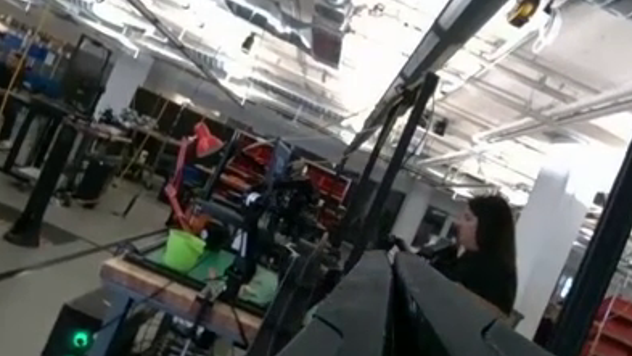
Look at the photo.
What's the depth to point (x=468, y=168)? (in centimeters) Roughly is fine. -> 562 cm
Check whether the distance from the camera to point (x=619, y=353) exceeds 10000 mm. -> no
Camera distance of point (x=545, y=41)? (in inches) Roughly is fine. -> 143 in
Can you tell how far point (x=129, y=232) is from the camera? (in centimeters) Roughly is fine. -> 531 cm
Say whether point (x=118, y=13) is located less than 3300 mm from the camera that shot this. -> no
